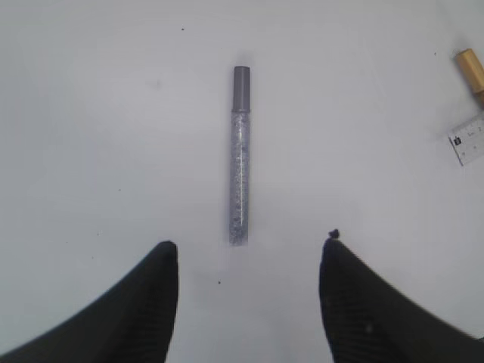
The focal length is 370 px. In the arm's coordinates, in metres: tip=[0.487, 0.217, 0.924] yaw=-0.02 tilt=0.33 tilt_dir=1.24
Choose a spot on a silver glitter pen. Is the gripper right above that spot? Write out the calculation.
Silver glitter pen: pixel (240, 106)
Spot straight below the gripper: (225, 204)
Offset right in the image ≈ 0.011 m
Offset up in the image ≈ 0.072 m
Image right, in the arm's axes = (cos(yaw), sin(yaw)) = (cos(-0.02), sin(-0.02)) = (1.000, -0.020)
Image up, in the arm's axes = (-sin(yaw), cos(yaw)) = (0.020, 1.000)
Move = offset right × image right + offset up × image up = 0.011 × (1.000, -0.020) + 0.072 × (0.020, 1.000) = (0.012, 0.072) m
Goal = tip + move = (0.487, 0.217) + (0.012, 0.072) = (0.499, 0.289) m
Length of the move = √(0.012² + 0.072²) = 0.073 m
Lined up (within 0.02 m)? 0.073 ≥ 0.02, so no
